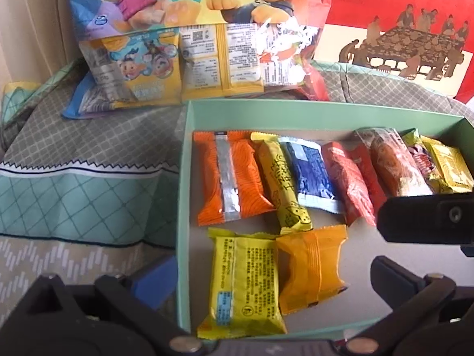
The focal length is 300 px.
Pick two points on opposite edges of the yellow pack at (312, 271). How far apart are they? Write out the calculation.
Actual size ≈ 5.9 cm
Edge pixels: (311, 230), (314, 304)
Size in pixels = √((314 − 311)² + (304 − 230)²) = 74 px
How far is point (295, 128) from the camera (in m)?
0.351
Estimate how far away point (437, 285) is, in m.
0.084
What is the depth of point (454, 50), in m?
0.483
